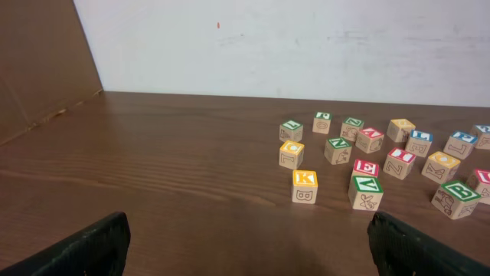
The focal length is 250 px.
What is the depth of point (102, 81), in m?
0.687
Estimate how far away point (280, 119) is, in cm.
52.1
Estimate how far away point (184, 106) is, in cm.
59.5
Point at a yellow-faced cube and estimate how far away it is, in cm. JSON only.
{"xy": [292, 150], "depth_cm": 37.0}
